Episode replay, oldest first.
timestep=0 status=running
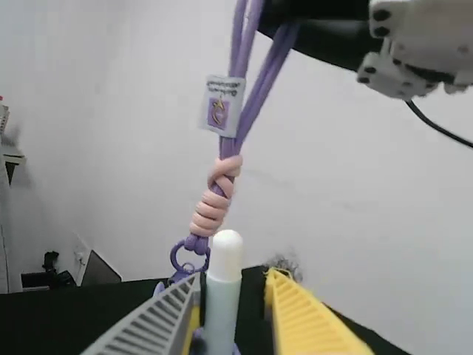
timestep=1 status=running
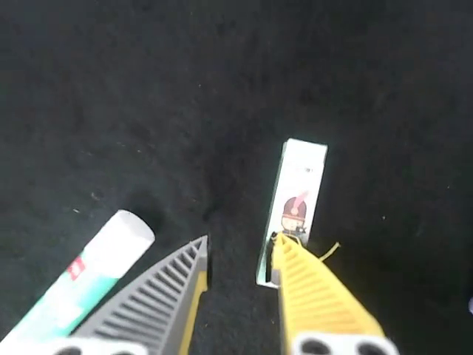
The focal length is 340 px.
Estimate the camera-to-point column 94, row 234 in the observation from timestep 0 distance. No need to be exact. ~1.5 m
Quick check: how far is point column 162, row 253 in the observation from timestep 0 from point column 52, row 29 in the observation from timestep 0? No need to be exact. ~1.2 m
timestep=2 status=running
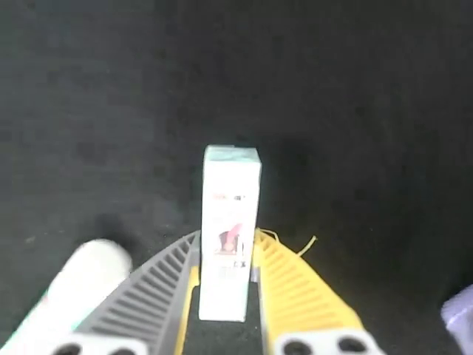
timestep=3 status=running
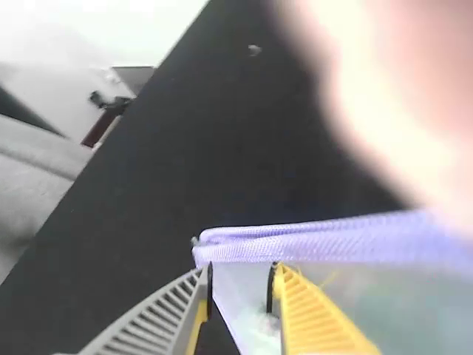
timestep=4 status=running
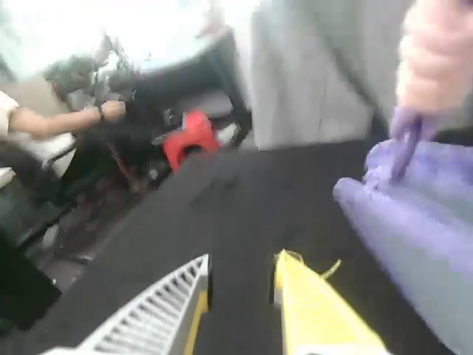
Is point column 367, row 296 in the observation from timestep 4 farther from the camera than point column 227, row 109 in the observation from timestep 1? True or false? true
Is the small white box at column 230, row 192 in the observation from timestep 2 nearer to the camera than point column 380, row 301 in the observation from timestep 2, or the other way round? the small white box at column 230, row 192 in the observation from timestep 2
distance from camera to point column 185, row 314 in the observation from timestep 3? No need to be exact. ~0.1 m
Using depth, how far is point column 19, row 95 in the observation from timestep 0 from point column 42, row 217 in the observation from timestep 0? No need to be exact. ~0.6 m
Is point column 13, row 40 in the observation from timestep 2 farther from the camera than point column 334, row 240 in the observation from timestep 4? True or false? false
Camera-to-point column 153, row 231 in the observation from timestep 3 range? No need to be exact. ~0.4 m
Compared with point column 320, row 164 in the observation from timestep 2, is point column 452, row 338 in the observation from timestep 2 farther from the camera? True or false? true
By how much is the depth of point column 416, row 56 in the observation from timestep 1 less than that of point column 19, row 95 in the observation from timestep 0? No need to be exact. 1.5 m
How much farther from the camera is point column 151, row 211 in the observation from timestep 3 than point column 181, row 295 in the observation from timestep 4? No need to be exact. 0.3 m
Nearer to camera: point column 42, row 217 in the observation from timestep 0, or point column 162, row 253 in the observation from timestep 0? point column 162, row 253 in the observation from timestep 0
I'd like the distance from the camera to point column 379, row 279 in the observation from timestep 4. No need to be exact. ~0.3 m
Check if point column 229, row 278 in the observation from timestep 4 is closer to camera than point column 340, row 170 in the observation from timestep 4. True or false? true
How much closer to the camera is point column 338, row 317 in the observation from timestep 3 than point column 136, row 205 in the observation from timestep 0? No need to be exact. 1.2 m
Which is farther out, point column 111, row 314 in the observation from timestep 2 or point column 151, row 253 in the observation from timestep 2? point column 151, row 253 in the observation from timestep 2
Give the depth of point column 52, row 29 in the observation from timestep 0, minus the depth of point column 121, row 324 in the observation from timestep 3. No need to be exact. 1.5 m
